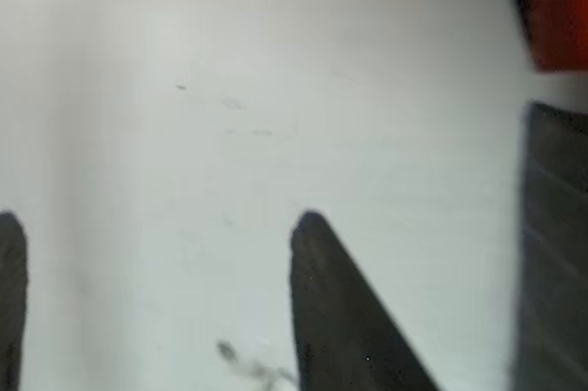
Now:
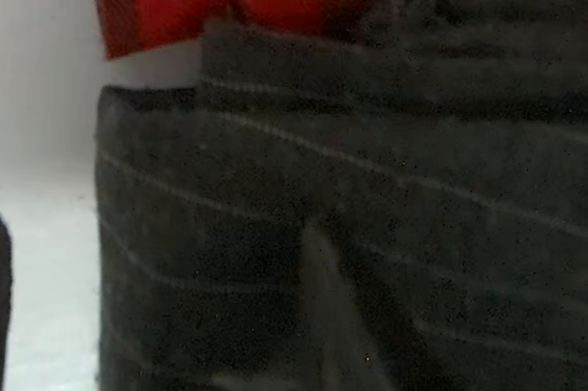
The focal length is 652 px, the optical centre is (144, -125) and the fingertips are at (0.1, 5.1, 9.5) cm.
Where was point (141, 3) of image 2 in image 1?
[579, 24]
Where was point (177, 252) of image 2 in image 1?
out of view
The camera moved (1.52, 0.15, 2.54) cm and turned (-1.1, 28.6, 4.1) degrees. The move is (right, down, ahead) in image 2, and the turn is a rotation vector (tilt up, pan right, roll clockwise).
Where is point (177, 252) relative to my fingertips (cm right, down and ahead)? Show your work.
Match in image 1: out of view, so can't triangulate
Depth ≈ 9.6 cm
Right of the camera ≈ 0.5 cm
Down from the camera ≈ 5.2 cm
Offset = (right, down, depth) - fingertips = (0.5, 5.2, 9.6) - (0.1, 5.1, 9.5) = (0.4, 0.1, 0.1) cm
Between the fingers? yes
